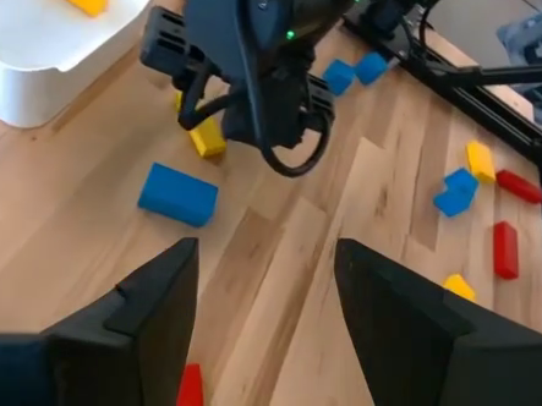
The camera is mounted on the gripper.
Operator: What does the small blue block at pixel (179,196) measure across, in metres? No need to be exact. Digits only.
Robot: 0.04
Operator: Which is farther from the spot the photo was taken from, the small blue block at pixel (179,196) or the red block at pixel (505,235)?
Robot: red block
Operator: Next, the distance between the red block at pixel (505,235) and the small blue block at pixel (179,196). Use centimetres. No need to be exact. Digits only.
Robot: 44
